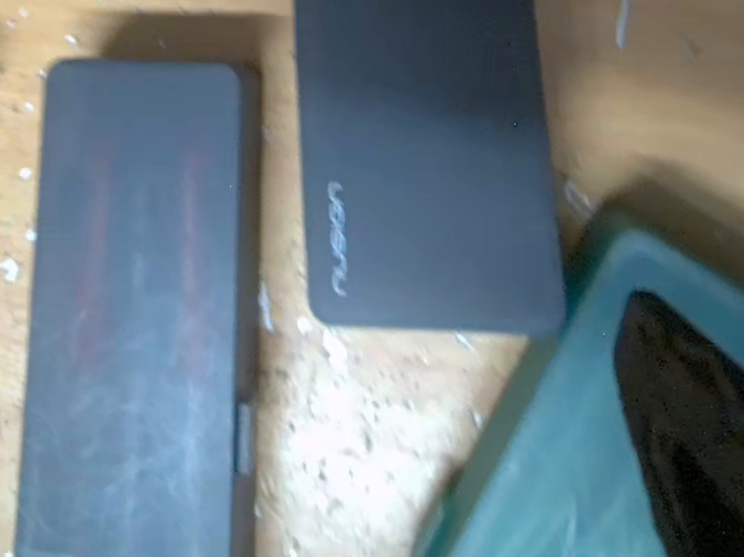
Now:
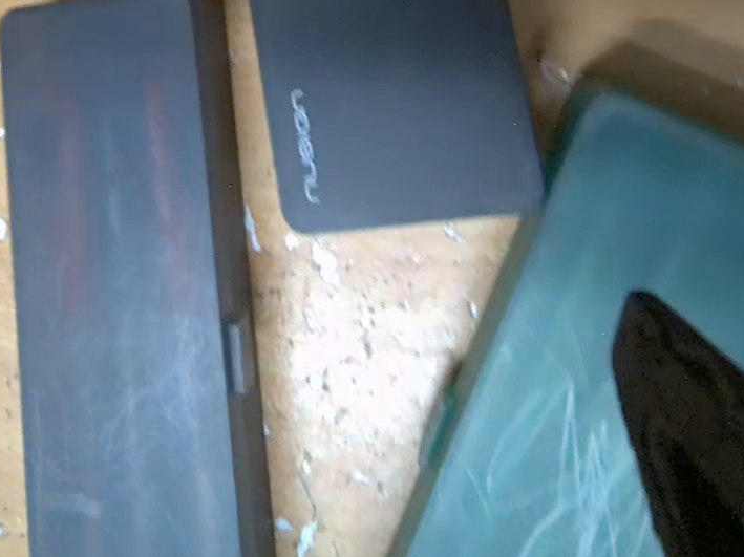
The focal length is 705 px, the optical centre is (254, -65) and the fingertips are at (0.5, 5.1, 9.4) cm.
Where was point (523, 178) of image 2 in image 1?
[546, 301]
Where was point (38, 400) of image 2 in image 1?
[37, 453]
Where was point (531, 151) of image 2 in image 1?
[557, 275]
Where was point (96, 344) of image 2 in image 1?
[104, 405]
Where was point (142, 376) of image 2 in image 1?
[147, 444]
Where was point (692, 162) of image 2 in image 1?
[705, 307]
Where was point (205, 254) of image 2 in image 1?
[225, 330]
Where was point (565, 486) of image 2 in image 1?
out of view
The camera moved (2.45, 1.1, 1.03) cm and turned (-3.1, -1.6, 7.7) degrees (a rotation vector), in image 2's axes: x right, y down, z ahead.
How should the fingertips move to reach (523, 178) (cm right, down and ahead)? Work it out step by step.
In image 1: (546, 301)
Lens distortion: small
Without the rotation = (546, 301) rotated by (3.1, 1.6, -7.7) degrees = (605, 216)
Shift in x = 605 − 523 = 82 px
Pixels from centre = 605 − 254 = 351 px
Depth = (focal length × move right − pixels from centre × move ahead) / shift = (705 × 2.45 − 351 × 1.03) / 82 = (1727.25 − 361.53) / 82 = 1365.72 / 82 = 16.7 cm
Right of the camera ≈ 6.4 cm
Down from the camera ≈ 5.4 cm
Offset = (right, down, depth) − fingertips = (6.4, 5.4, 16.7) − (0.5, 5.1, 9.4) = (5.9, 0.3, 7.3) cm
Between the fingers? no
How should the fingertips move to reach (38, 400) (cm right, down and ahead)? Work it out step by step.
In image 1: (37, 453)
Lens distortion: small
Without the rotation = (37, 453) rotated by (3.1, 1.6, -7.7) degrees = (131, 415)
Shift in x = 131 − 38 = 93 px
Pixels from centre = 131 − 254 = -123 px
Depth = (focal length × move right − pixels from centre × move ahead) / shift = (705 × 2.45 − (-123) × 1.03) / 93 = (1727.25 − (-126.69)) / 93 = 1853.94 / 93 = 19.9 cm
Right of the camera ≈ -6.2 cm
Down from the camera ≈ 12.2 cm
Offset = (right, down, depth) − fingertips = (-6.2, 12.2, 19.9) − (0.5, 5.1, 9.4) = (-6.7, 7.1, 10.5) cm
Between the fingers? no
